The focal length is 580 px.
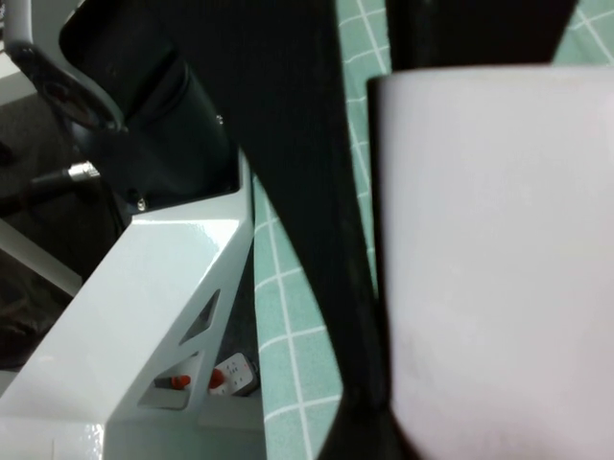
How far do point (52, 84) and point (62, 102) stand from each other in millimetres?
16

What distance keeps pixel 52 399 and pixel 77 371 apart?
0.118ft

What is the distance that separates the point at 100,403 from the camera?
49.5cm

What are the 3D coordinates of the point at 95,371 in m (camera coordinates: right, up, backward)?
(-0.173, -0.113, -0.495)

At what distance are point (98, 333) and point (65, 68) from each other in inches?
9.72

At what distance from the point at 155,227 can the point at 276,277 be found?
0.395 feet

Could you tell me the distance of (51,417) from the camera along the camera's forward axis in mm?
506

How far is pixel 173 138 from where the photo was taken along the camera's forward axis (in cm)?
41.5

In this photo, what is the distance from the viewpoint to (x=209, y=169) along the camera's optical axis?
1.494 ft

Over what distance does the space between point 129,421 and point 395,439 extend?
0.481 m

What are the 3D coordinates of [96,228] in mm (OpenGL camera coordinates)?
(-512, 24, -1469)

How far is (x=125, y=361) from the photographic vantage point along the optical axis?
487mm

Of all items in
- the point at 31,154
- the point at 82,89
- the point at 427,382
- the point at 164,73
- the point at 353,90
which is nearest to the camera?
the point at 427,382

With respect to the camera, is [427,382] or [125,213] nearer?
[427,382]

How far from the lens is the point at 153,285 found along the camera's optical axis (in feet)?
1.553

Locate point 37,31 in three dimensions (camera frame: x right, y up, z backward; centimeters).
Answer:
(-14.6, 11.6, -32.5)

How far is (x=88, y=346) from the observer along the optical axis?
0.495 m

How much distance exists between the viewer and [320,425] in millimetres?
357

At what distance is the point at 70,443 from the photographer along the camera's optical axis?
0.493m

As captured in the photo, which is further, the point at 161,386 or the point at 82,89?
the point at 161,386

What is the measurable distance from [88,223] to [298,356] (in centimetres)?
123.2

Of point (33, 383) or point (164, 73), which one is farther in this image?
point (33, 383)

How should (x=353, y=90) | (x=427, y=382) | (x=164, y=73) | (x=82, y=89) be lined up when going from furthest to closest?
(x=353, y=90) → (x=164, y=73) → (x=82, y=89) → (x=427, y=382)
